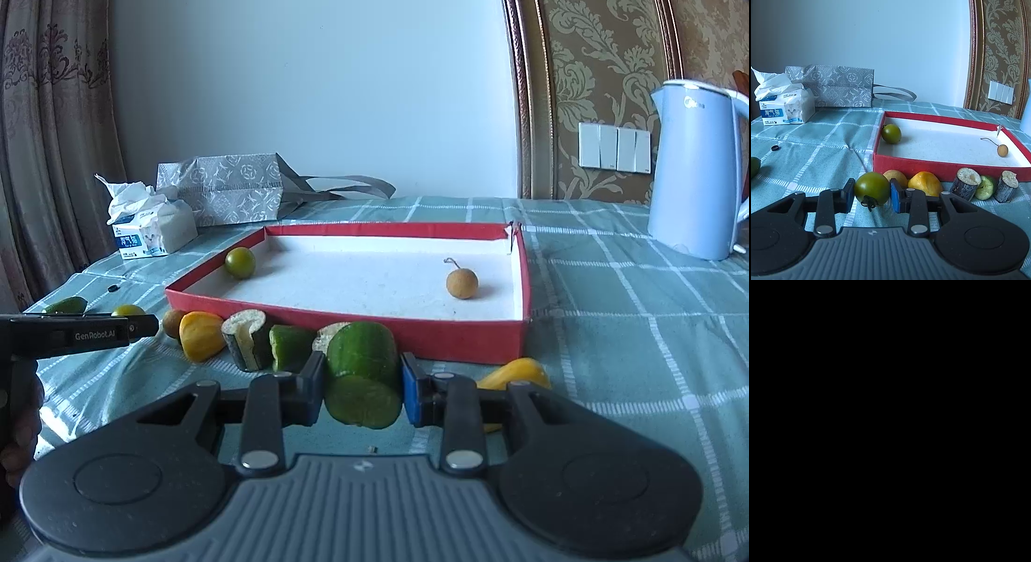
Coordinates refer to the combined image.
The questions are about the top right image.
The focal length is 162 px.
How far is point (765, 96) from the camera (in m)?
0.329
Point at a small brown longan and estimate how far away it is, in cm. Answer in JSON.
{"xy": [1002, 149], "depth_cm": 24.7}
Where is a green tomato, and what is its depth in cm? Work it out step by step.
Position in the image: (872, 188)
Edge pixels: (861, 175), (884, 204)
Size in the image = √((884 − 861)² + (204 − 175)²) = 37 px
True size ≈ 3.1 cm
Distance from the camera = focal length × true size / size in the image = 162 × 3.1 / 37 = 13.6 cm
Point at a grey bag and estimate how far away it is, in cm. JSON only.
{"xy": [839, 86], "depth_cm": 45.6}
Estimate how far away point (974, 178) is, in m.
0.163
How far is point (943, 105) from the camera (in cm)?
56.5
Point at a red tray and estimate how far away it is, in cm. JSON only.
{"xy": [938, 166], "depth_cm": 18.7}
